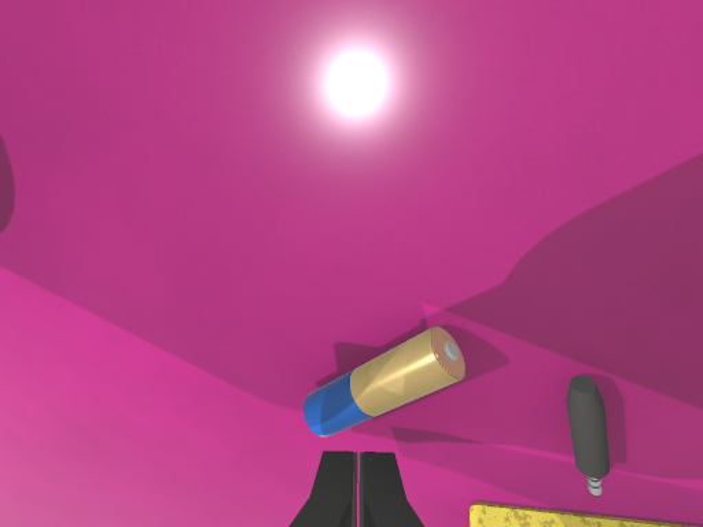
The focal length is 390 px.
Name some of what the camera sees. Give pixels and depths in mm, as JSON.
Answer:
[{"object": "battery", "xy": [386, 382], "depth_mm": 99}, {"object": "plug", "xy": [588, 430], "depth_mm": 99}]

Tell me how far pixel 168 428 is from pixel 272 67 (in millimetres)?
154

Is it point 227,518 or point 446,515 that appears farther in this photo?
point 227,518

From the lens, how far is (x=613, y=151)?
7.1cm

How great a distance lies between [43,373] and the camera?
161 mm

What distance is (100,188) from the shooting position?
0.101m

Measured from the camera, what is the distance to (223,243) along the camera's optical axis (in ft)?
0.335

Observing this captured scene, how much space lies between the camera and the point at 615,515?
0.428 ft

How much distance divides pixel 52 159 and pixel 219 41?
2.31 inches

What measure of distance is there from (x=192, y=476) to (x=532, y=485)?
5.91 inches

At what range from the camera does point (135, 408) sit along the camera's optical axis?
16.0cm

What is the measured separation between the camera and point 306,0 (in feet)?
0.223

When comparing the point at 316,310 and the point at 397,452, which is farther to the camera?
the point at 397,452

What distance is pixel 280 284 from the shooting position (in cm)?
10.6

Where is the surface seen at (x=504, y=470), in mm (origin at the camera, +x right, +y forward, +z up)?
(52, 130, -70)

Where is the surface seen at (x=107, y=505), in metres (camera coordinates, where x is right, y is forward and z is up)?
(-0.147, 0.233, -0.146)

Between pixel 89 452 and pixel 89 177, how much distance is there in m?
0.165
